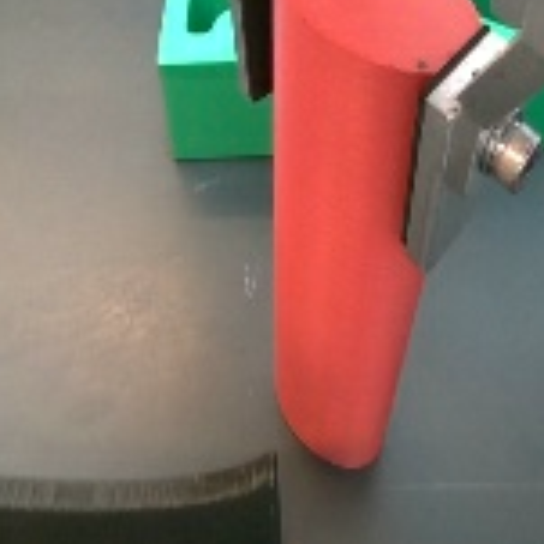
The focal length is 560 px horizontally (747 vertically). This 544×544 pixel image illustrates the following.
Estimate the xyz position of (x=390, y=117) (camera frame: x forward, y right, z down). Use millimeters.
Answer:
(131, 28, -28)

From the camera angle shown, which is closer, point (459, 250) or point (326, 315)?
point (326, 315)

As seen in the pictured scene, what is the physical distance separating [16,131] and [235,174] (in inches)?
5.11

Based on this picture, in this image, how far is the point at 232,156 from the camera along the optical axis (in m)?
0.315

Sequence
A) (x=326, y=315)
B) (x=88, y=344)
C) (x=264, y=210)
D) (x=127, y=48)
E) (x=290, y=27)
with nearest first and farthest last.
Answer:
(x=290, y=27)
(x=326, y=315)
(x=88, y=344)
(x=264, y=210)
(x=127, y=48)

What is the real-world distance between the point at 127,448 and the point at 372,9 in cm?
16.9

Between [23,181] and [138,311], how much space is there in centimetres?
9.7

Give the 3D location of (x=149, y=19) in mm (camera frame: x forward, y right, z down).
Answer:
(382, -82, -127)

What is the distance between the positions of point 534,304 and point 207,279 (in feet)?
0.524

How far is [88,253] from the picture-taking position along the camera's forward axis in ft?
0.947

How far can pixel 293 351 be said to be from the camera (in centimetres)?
20.1

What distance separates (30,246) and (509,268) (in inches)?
9.48

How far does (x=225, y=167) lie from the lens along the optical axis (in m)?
0.314

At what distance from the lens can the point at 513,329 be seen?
25.7 cm

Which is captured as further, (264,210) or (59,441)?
(264,210)

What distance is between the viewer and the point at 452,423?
0.237 m

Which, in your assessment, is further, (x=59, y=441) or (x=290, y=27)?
(x=59, y=441)

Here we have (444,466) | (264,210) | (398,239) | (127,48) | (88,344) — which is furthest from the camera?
(127,48)

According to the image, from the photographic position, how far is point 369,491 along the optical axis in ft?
0.739

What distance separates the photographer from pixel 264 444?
237 millimetres

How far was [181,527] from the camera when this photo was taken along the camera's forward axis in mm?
174

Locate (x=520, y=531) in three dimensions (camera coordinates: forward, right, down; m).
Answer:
(0.214, 0.098, 0.077)
